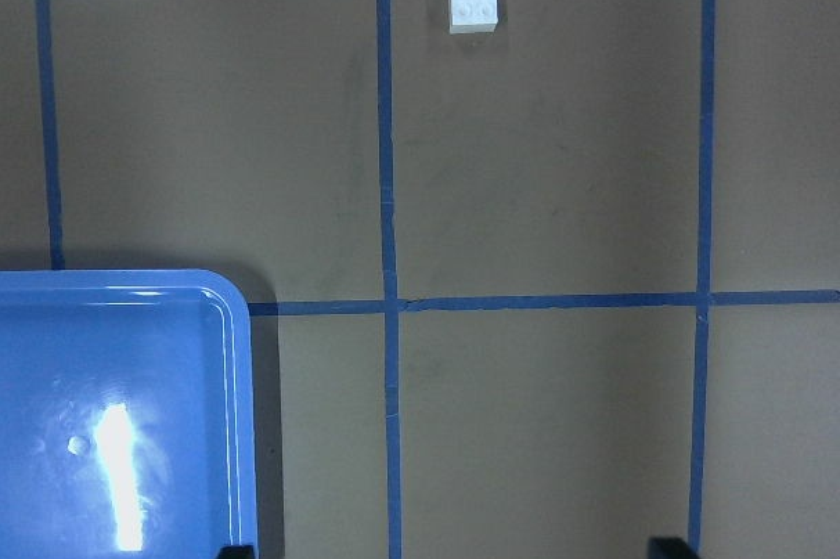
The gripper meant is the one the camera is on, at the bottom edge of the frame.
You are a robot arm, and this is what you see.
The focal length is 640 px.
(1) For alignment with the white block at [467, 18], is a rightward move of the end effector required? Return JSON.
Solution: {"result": true}
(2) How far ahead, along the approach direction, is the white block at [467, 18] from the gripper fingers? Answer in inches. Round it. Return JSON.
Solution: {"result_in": 12}
